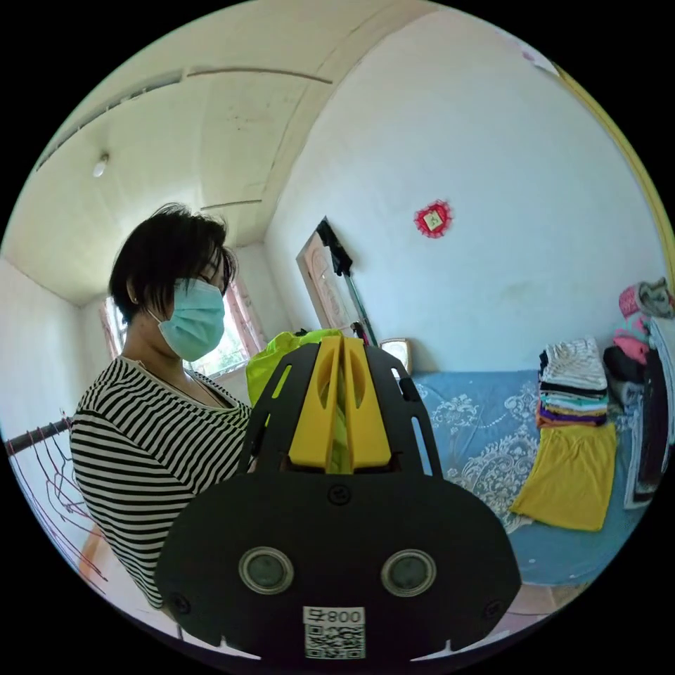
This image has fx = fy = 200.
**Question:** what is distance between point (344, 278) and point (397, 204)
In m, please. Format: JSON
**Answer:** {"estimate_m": 1.51}

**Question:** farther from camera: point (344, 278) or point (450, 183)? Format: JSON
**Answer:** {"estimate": "point (344, 278)"}

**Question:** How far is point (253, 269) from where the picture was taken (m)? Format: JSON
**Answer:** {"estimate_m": 5.56}

